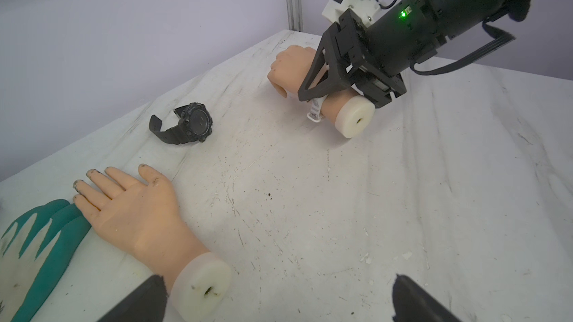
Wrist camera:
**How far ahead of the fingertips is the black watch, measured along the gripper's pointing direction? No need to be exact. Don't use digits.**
two hundred sixty-three millimetres

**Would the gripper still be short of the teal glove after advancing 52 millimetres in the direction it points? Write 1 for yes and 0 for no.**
1

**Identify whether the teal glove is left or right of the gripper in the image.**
left

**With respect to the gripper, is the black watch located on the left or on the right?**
left

